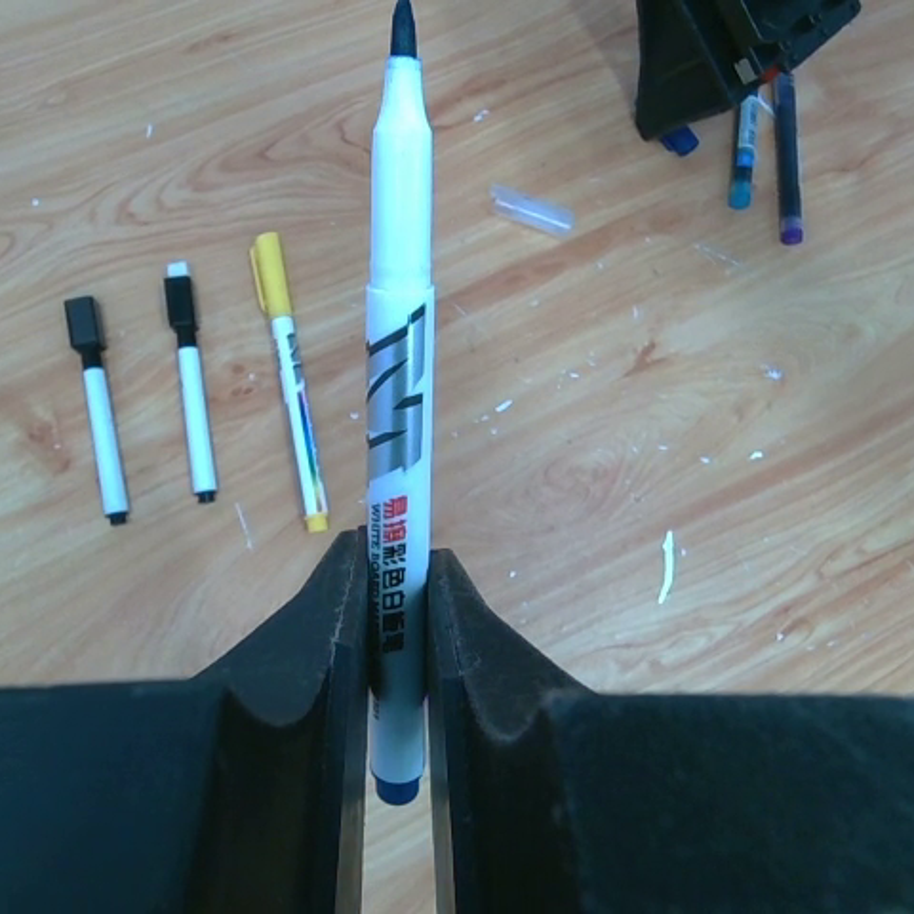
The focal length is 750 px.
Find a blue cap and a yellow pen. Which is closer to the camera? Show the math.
Blue cap: pixel (402, 791), depth ≈ 13.3 cm
Yellow pen: pixel (267, 248), depth ≈ 34.6 cm
Depths: 13.3 < 34.6
Closer to the camera: blue cap
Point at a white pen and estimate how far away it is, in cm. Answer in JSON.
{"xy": [398, 290], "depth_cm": 10.3}
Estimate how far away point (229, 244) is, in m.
0.356
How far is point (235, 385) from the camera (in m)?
0.345
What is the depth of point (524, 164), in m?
0.374
